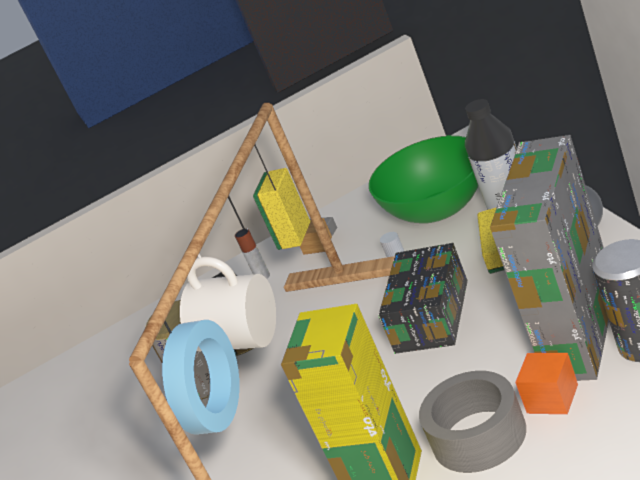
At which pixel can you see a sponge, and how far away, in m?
(281,209), 1.514 m

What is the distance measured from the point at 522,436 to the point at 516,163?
288 millimetres

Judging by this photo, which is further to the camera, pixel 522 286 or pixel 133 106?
pixel 133 106

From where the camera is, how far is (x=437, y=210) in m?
1.628

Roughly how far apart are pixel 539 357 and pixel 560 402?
54 millimetres

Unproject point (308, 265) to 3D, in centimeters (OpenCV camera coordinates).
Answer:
(-1.6, 3.6, 171.1)

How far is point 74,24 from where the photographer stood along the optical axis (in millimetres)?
4425

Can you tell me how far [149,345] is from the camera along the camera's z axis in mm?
1167

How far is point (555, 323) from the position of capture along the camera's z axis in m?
1.280

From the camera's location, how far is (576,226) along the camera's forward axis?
1.302 m

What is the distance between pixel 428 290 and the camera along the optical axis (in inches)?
56.98

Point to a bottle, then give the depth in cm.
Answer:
[488,150], 156.2 cm

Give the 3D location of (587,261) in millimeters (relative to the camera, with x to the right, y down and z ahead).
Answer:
(289, 23, 1326)

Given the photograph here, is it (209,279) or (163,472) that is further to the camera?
(163,472)

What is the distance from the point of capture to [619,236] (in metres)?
1.505

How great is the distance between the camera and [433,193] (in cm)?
173.9

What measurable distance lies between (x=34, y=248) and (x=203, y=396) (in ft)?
1.500

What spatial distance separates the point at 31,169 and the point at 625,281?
351.6 centimetres
